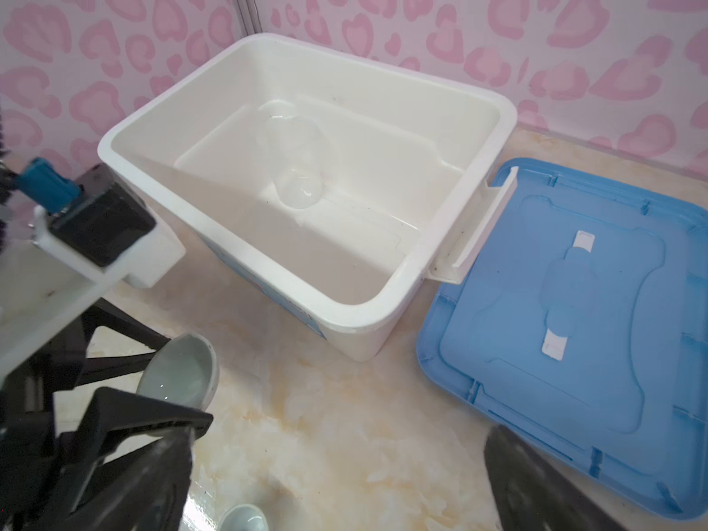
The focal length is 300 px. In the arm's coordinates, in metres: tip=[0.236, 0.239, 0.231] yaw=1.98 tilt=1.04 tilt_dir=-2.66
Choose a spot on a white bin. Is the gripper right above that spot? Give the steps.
White bin: pixel (341, 257)
Going straight down, the gripper lands at: (366, 466)
Gap right in the image ~ -0.020 m
Gap up in the image ~ 0.219 m
Image right, in the arm's axes = (cos(yaw), sin(yaw)) = (cos(1.98), sin(1.98)) = (-0.398, 0.917)
Image up, in the arm's axes = (-sin(yaw), cos(yaw)) = (-0.917, -0.398)
Move = gap right * image right + gap up * image up = -0.020 * (-0.398, 0.917) + 0.219 * (-0.917, -0.398) = (-0.193, -0.106) m
Target = tip + move = (0.236, 0.239) + (-0.193, -0.106) = (0.043, 0.133) m
Distance to move = sqrt((-0.193)**2 + (-0.106)**2) = 0.220 m
Lined up (within 0.02 m)? 0.220 >= 0.02, so no
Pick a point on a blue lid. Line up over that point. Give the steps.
Blue lid: pixel (575, 336)
Going straight down, the gripper lands at: (366, 466)
Gap right in the image ~ 0.221 m
Gap up in the image ~ 0.105 m
Image right, in the arm's axes = (cos(yaw), sin(yaw)) = (cos(1.98), sin(1.98)) = (-0.398, 0.917)
Image up, in the arm's axes = (-sin(yaw), cos(yaw)) = (-0.917, -0.398)
Move = gap right * image right + gap up * image up = 0.221 * (-0.398, 0.917) + 0.105 * (-0.917, -0.398) = (-0.184, 0.161) m
Target = tip + move = (0.236, 0.239) + (-0.184, 0.161) = (0.052, 0.400) m
Distance to move = sqrt((-0.184)**2 + 0.161**2) = 0.244 m
Lined up before moving (within 0.02 m)? 0.244 >= 0.02, so no
